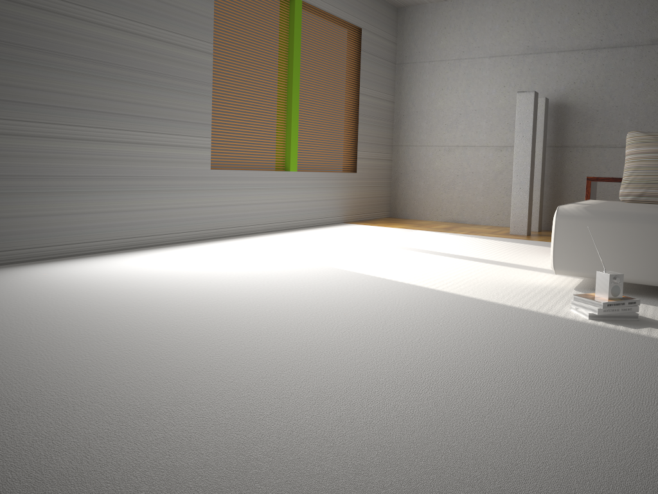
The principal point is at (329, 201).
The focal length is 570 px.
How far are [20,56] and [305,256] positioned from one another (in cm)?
246

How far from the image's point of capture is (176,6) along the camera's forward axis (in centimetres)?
489

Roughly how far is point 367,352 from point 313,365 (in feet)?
0.87

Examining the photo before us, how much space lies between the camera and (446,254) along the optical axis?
4.95 meters

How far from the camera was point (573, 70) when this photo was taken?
7.22 m

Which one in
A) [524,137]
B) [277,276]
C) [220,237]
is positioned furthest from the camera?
[524,137]

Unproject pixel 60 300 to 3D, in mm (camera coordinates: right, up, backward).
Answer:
(-1358, -502, -2875)

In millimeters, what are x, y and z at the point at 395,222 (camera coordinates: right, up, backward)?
(924, -288, -7890)

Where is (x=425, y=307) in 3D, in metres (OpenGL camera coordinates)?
(0.51, -0.56, -2.98)

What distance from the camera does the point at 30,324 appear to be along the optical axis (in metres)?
2.44

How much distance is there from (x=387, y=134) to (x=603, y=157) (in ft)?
9.60

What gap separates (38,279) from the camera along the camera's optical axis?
3.36 metres

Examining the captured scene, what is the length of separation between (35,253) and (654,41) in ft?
22.7

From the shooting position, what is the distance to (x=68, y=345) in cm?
219

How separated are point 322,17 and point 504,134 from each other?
2.88m

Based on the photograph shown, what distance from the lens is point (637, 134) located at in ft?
15.6

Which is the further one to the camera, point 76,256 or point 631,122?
point 631,122

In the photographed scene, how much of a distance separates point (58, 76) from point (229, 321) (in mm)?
2493

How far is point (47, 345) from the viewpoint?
85.6 inches

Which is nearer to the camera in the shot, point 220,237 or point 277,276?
point 277,276

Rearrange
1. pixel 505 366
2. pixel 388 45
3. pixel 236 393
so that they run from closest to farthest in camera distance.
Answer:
pixel 236 393 < pixel 505 366 < pixel 388 45

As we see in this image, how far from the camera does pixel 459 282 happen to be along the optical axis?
3695 mm

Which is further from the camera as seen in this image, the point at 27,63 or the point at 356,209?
the point at 356,209
